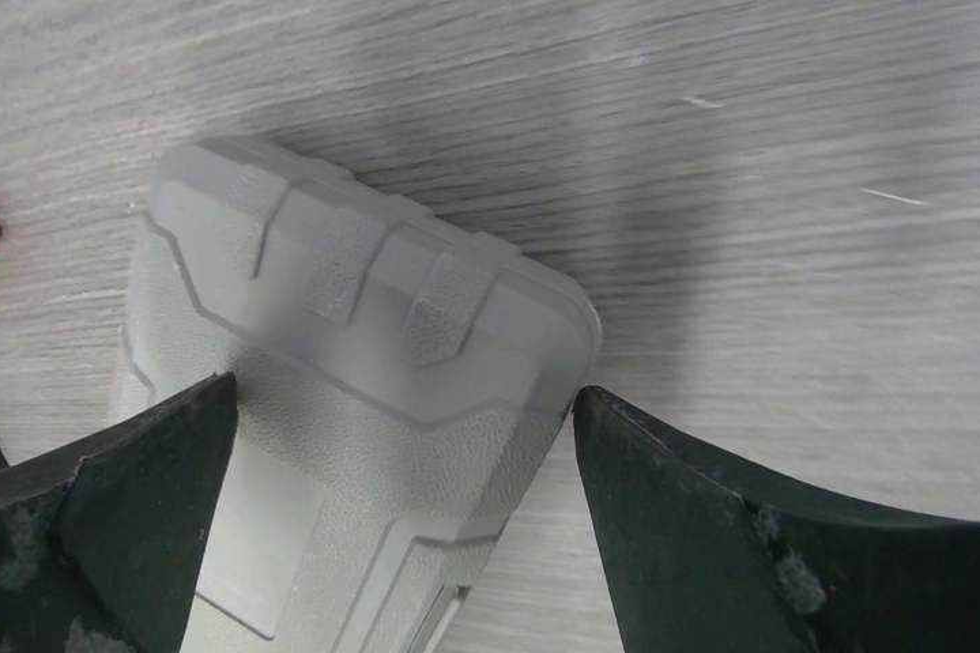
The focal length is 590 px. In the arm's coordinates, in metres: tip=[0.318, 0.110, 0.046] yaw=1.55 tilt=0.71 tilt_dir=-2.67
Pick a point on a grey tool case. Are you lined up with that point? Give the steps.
Grey tool case: at (404, 340)
Going straight down, the gripper lands at: (402, 395)
Gap right in the image ≈ 0.006 m
Gap up in the image ≈ 0.019 m
Image right, in the arm's axes = (cos(yaw), sin(yaw)) = (cos(1.55), sin(1.55)) = (0.021, 1.000)
Image up, in the arm's axes = (-sin(yaw), cos(yaw)) = (-1.000, 0.021)
Move = gap right · image right + gap up · image up = 0.006 · (0.021, 1.000) + 0.019 · (-1.000, 0.021) = (-0.019, 0.006) m
New position = tip + move = (0.318, 0.110) + (-0.019, 0.006) = (0.299, 0.116) m
Length of the move = √((-0.019)² + 0.006²) = 0.01992 m
Lined up (within 0.02 m)? 0.01992 < 0.02, so yes
